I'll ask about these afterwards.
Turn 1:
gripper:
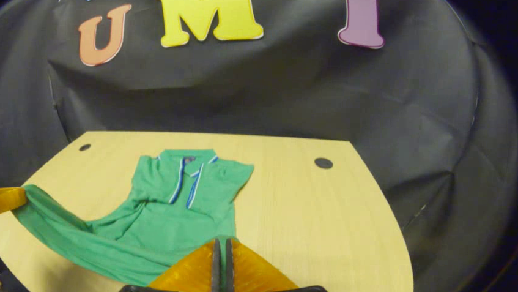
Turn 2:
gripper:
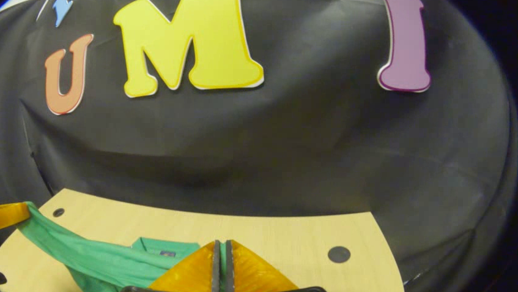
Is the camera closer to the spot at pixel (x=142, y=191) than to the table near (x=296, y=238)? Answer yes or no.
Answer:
No.
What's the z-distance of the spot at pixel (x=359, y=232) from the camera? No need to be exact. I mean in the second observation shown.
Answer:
Approximately 409 millimeters.
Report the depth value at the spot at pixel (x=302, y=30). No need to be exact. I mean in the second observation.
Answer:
Approximately 282 millimeters.
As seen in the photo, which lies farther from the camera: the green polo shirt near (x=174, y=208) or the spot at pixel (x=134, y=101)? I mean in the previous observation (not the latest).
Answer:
The spot at pixel (x=134, y=101).
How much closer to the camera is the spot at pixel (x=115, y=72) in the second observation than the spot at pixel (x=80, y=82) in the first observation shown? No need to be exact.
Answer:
216 millimeters.
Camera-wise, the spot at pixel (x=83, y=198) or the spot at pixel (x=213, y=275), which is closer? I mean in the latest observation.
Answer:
The spot at pixel (x=213, y=275).
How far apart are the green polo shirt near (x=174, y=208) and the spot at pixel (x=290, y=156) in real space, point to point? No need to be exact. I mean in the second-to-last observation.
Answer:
Approximately 351 millimeters.
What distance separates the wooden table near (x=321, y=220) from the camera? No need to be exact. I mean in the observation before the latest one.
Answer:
Approximately 360 millimeters.
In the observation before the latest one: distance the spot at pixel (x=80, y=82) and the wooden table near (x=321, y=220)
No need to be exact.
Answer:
Approximately 1108 millimeters.
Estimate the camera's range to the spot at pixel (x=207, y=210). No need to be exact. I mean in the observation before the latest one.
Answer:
Approximately 358 millimeters.
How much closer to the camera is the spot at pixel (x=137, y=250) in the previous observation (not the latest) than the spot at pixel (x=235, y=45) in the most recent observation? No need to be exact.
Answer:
109 millimeters.
